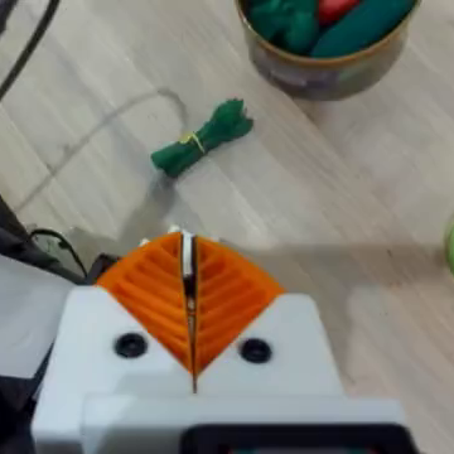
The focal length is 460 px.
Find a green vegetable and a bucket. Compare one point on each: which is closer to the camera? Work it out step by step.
Green vegetable: at (203, 139), depth ≈ 42.7 cm
Bucket: at (328, 37), depth ≈ 35.2 cm
Comparison: 35.2 < 42.7
Closer to the camera: bucket
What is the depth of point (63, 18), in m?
0.481
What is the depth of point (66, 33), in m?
0.480
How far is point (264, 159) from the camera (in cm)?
43.4
